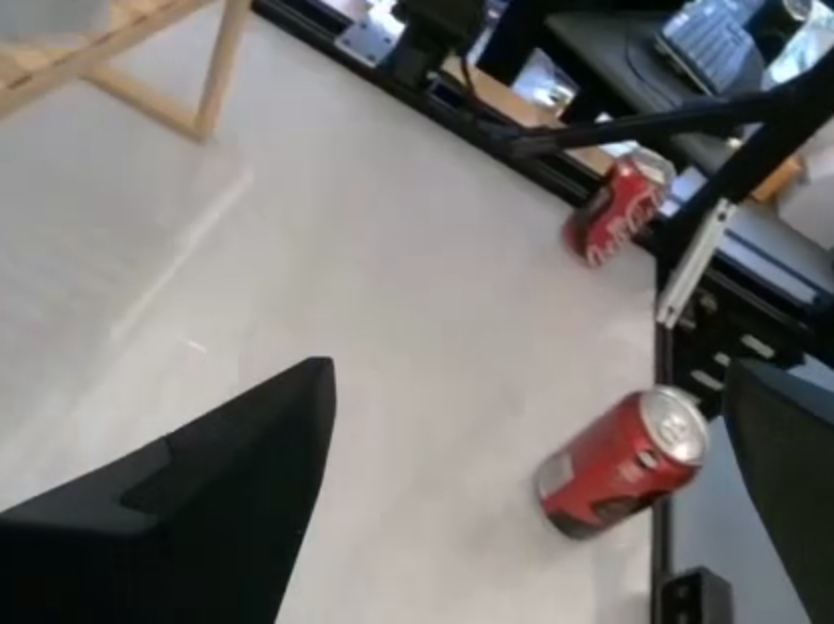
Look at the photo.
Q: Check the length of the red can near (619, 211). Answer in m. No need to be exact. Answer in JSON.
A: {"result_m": 0.11}
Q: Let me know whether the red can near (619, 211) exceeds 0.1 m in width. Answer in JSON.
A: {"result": false}
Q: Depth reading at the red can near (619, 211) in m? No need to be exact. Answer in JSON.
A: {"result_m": 0.64}
